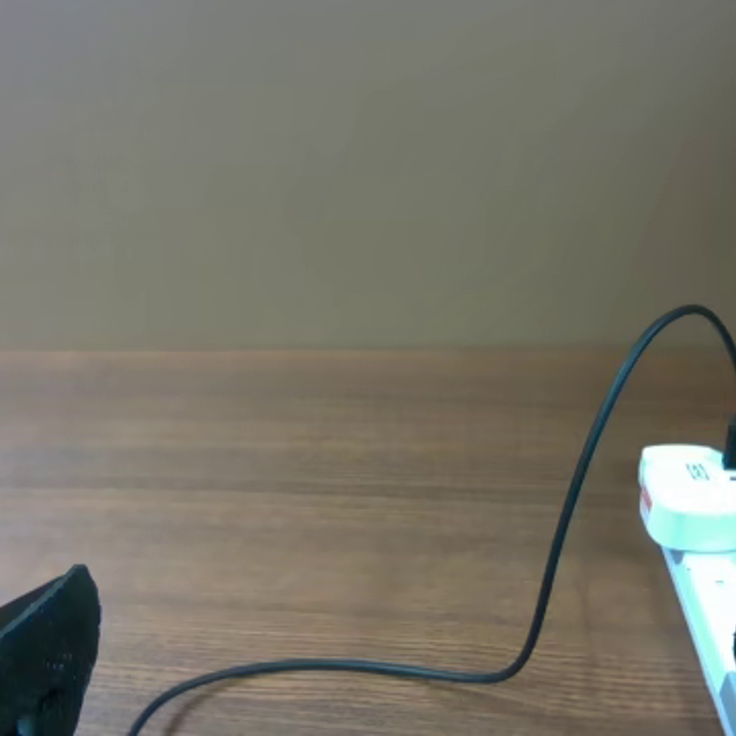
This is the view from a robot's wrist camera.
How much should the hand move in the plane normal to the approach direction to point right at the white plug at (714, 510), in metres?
0.14 m right, 0.12 m down
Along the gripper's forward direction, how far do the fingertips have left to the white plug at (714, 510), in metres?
0.19 m
